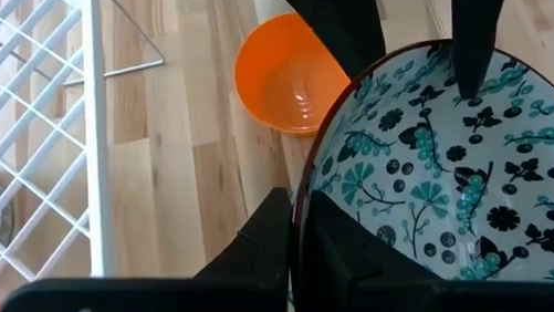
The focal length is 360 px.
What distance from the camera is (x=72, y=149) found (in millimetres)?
390

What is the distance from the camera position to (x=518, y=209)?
142 mm

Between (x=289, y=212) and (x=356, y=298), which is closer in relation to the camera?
(x=356, y=298)

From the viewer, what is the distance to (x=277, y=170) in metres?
0.356

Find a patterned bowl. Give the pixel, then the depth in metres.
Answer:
[455, 165], 0.147 metres

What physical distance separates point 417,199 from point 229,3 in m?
0.364

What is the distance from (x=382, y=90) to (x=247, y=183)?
0.250 metres

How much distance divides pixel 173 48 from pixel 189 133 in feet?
0.373

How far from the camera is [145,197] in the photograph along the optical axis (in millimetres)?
363

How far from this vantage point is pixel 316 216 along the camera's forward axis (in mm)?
86

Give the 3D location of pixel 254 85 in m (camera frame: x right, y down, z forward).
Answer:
(-0.022, -0.068, 0.344)

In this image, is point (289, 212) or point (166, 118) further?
point (166, 118)

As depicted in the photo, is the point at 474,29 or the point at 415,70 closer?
the point at 474,29

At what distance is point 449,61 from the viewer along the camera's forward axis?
120mm

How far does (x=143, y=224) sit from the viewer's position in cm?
35.5

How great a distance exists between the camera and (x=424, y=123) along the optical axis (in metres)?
0.139

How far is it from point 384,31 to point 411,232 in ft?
0.995

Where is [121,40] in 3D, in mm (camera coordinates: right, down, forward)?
(-191, -142, 429)
